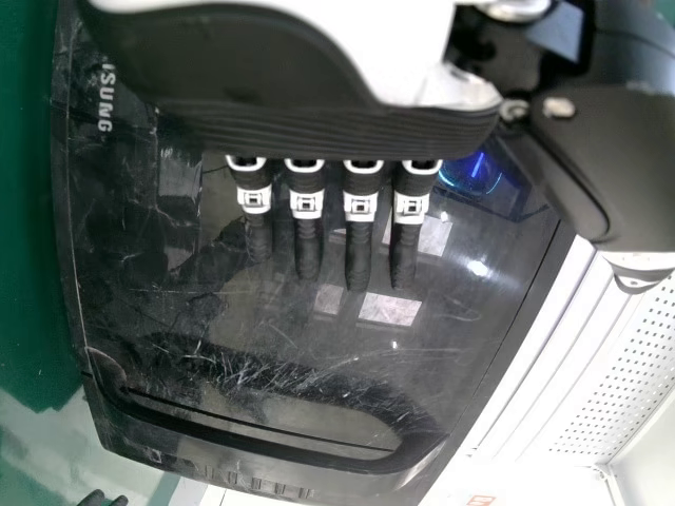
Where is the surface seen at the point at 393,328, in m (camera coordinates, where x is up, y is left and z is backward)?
(-0.043, -0.024, -0.203)

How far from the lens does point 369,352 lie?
21.0 cm

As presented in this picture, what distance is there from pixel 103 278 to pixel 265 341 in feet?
0.315

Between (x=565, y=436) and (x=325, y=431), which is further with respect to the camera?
(x=565, y=436)

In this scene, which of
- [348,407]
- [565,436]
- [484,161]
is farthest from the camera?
[565,436]

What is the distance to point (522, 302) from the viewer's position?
0.192 metres

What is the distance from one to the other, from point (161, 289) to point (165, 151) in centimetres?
7.4

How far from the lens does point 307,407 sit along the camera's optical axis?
230 mm

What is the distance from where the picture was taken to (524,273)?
186mm

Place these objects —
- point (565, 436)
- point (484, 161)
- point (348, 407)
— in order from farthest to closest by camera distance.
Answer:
1. point (565, 436)
2. point (348, 407)
3. point (484, 161)

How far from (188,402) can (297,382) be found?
0.253ft

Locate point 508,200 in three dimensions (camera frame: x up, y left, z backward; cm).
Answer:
(1.9, -7.2, -17.2)

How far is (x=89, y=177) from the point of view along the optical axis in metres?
0.174

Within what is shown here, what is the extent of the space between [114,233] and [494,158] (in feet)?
0.604

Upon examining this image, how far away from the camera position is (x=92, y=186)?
6.93 inches

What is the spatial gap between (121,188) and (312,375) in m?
0.140

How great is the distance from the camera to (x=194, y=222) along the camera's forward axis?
0.182 meters

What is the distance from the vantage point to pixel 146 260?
7.59 inches

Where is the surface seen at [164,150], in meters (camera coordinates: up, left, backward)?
(0.041, 0.081, -0.168)

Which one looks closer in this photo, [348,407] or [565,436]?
[348,407]

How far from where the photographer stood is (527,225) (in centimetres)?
17.6

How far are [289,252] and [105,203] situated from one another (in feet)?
0.315
